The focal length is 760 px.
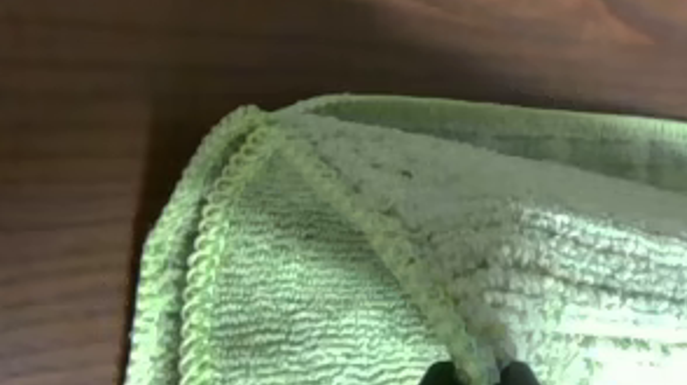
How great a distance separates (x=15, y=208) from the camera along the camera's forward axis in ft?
0.421

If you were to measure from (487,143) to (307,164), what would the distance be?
65 mm

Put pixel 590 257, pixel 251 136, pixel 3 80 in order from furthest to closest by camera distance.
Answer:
pixel 590 257 > pixel 251 136 > pixel 3 80

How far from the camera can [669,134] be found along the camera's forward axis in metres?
0.250

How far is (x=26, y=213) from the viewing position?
129mm

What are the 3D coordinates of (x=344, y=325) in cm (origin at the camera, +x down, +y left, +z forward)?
(2.7, -0.1, 15.9)

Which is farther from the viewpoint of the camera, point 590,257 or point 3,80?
point 590,257

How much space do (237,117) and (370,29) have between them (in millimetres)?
38

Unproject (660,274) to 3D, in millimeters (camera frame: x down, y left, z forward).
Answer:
(21, -81, 187)

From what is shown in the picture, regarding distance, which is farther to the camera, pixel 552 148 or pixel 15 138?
pixel 552 148

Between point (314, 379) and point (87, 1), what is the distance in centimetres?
8.3

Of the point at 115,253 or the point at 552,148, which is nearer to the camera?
the point at 115,253

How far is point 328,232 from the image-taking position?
6.07 inches

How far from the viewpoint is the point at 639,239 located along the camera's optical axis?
0.181m

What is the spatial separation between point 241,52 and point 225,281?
43 mm

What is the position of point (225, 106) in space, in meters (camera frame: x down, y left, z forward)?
(-0.016, 0.021, 0.147)

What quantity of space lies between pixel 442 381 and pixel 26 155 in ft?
0.255

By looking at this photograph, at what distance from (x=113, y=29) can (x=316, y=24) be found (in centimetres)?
4.1

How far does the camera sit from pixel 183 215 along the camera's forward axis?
143mm

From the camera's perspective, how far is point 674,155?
0.831ft

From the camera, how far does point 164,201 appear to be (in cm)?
14.3

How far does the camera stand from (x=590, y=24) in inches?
8.47

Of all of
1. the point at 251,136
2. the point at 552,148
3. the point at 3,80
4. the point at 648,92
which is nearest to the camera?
the point at 3,80
